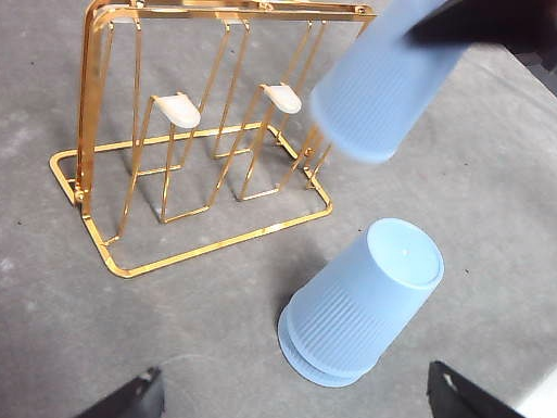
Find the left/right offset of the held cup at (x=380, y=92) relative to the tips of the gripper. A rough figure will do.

0.05 m right.

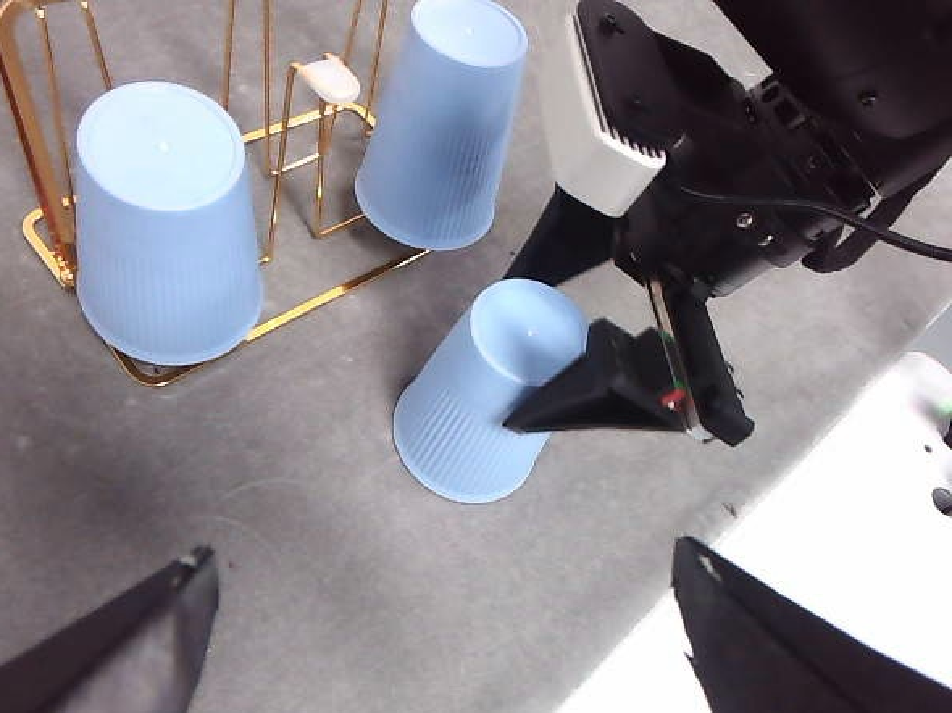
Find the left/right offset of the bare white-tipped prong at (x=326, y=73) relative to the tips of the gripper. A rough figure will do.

0.05 m left.

